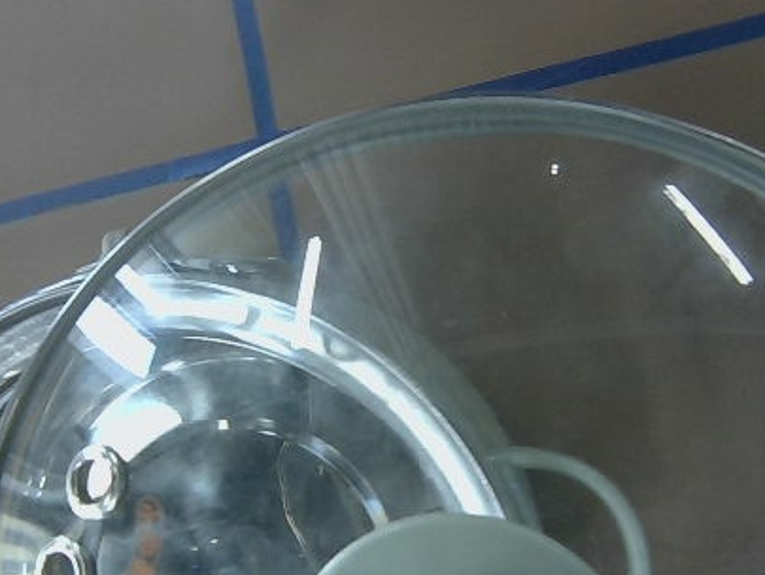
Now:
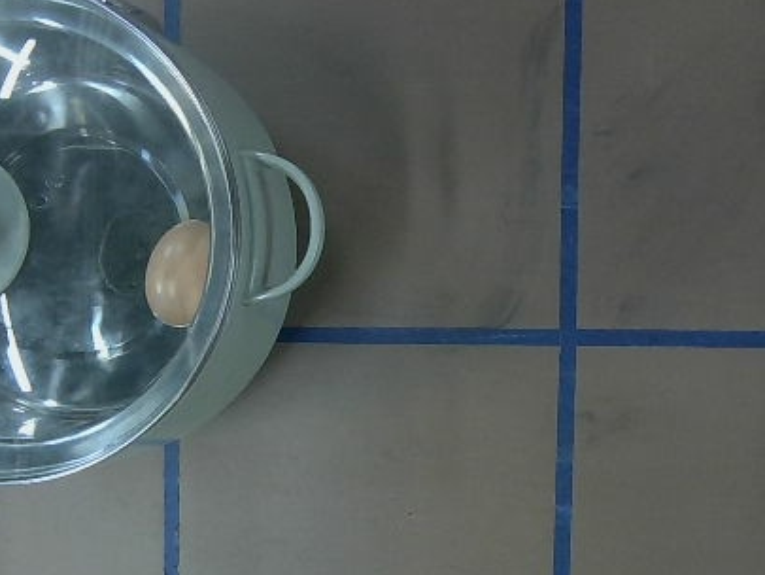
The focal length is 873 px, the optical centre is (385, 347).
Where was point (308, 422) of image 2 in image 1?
out of view
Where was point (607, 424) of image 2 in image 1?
out of view
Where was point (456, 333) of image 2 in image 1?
out of view
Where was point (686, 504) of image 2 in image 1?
out of view
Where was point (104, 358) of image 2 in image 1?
out of view
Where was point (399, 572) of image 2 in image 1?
out of view
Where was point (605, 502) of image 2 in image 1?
out of view
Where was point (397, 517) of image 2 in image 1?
out of view
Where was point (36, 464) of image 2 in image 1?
out of view
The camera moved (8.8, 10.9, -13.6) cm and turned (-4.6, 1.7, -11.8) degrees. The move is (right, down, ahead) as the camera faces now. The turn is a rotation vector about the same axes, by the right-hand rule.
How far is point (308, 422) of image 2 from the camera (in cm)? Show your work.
Same point in image 1: out of view, so can't triangulate
Depth by eye: about 54.0 cm
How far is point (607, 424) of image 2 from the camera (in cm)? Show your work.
Same point in image 1: out of view, so can't triangulate
Depth by eye: about 51.8 cm
